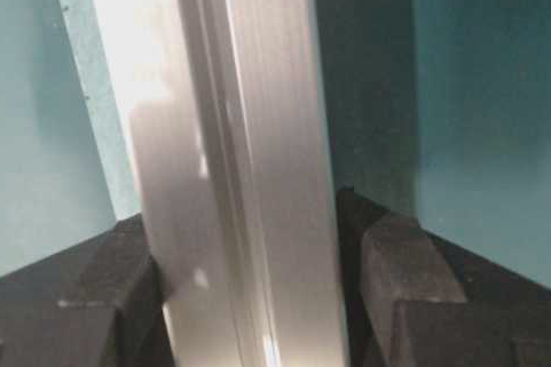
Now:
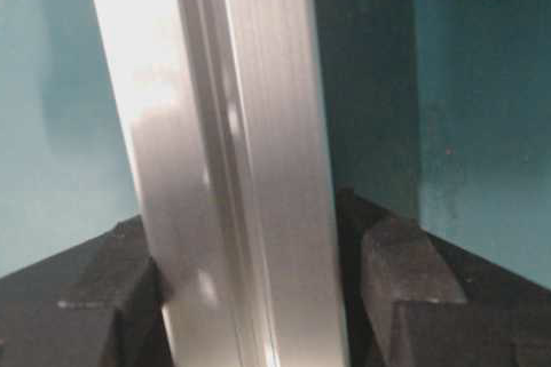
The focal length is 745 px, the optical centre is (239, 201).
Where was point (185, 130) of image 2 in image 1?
moved
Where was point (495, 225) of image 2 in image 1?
[456, 204]
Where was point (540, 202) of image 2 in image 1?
[499, 181]
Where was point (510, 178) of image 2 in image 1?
[470, 158]
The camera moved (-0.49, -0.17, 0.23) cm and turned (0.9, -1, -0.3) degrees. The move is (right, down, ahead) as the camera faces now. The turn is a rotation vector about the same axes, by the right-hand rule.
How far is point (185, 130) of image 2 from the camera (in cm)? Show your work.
In image 1: it moved, so can't triangulate
Depth ≈ 10.8 cm
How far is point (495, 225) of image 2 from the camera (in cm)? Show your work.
In image 1: (456, 204)
Lens distortion: small
With the camera's turn undone = (456, 204) rotated by (-0.9, 1, 0.3) degrees = (470, 217)
Disparity in x = 470 − 495 = -25 px
Pixels from centre = 470 − 239 = 231 px
Depth = (focal length × move right − pixels from centre × move ahead) ÷ disparity = (745 × (-0.49) − 231 × 0.23) ÷ (-25) = (-365.05 − 53.13) ÷ (-25) = -418.18 ÷ (-25) = 16.7 cm
